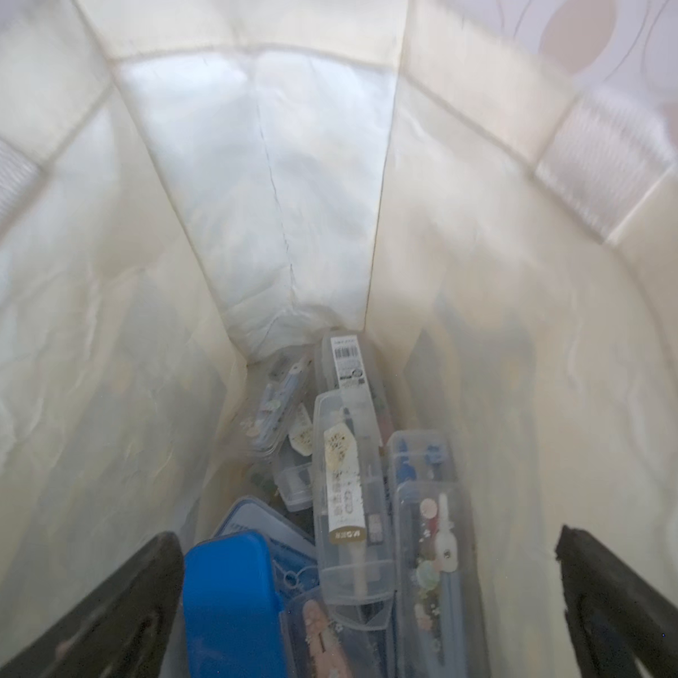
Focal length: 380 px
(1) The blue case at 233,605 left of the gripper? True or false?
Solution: True.
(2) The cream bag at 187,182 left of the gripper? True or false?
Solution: True.
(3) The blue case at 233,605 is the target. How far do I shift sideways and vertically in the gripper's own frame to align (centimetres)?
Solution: Move the gripper 7.4 cm left and 12.6 cm down.
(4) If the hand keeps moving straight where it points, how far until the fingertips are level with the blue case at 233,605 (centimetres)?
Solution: Close to 6.0 cm.
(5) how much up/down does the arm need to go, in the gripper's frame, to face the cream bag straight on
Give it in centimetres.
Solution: Jog 6.6 cm up.
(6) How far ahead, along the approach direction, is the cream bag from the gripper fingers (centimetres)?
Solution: 16.0 cm forward.
